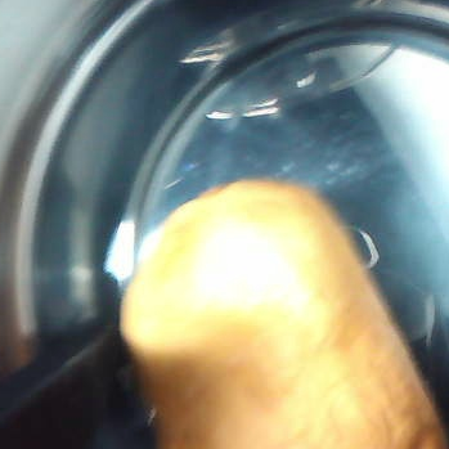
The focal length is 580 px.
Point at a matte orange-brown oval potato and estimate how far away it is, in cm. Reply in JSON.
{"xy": [278, 376], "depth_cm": 9.9}
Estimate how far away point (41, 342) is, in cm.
15.0
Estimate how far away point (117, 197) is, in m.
0.166
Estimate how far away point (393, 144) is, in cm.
16.7
